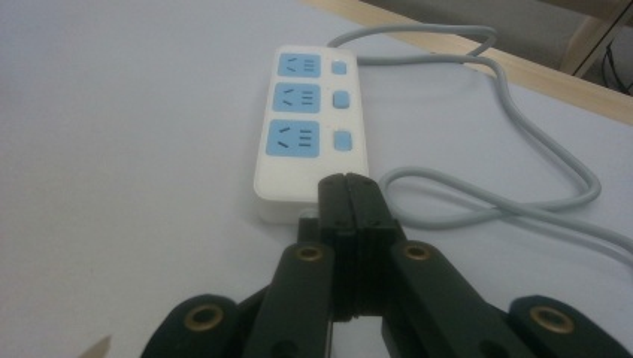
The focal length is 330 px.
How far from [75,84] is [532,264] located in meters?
0.385

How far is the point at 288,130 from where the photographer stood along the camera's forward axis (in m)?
0.221

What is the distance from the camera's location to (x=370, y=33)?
0.283 m

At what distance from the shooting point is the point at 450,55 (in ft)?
1.089

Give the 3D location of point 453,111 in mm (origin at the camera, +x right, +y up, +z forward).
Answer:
(122, 60, 289)

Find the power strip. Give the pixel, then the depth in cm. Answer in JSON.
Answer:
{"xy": [309, 127], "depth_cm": 22.4}

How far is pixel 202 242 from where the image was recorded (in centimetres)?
20.0

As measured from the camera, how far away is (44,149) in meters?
0.238

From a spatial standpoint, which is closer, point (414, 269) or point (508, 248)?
point (414, 269)

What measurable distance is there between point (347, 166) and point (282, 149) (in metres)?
0.043

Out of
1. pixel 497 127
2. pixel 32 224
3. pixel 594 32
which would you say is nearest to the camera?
pixel 32 224

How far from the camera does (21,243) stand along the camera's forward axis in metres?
0.193

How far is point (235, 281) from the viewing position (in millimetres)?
187

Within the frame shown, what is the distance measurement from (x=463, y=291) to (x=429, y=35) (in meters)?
0.416

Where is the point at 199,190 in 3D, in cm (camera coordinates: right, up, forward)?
(-8.0, -0.8, 22.3)

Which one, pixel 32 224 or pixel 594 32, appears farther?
pixel 594 32

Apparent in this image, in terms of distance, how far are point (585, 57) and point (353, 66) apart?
1.504 m

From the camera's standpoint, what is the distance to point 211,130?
0.258 m

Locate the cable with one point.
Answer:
(523,127)
